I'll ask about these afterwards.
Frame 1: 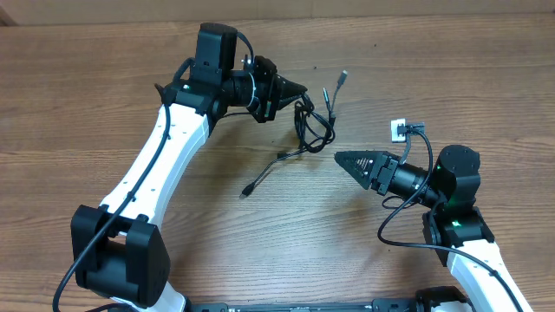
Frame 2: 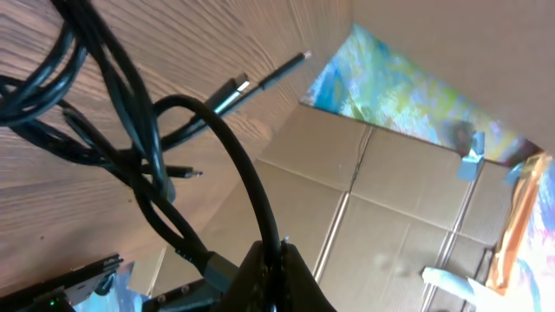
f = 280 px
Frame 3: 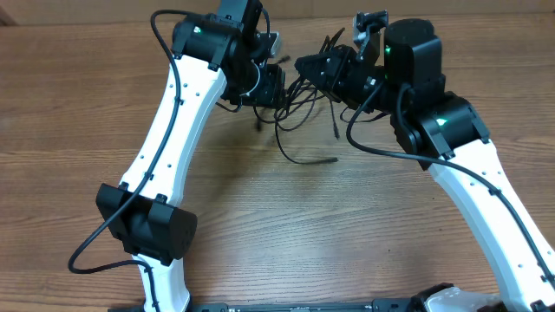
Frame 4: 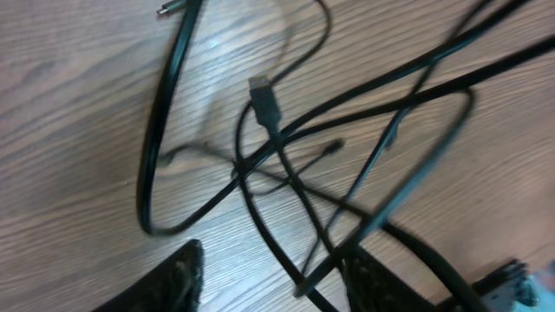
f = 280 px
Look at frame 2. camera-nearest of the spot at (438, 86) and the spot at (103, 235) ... the spot at (103, 235)
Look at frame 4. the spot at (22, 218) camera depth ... 256 mm
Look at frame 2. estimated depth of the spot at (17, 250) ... 344 mm
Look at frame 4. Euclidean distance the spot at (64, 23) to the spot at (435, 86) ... 421 mm
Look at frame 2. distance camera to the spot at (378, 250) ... 846 mm
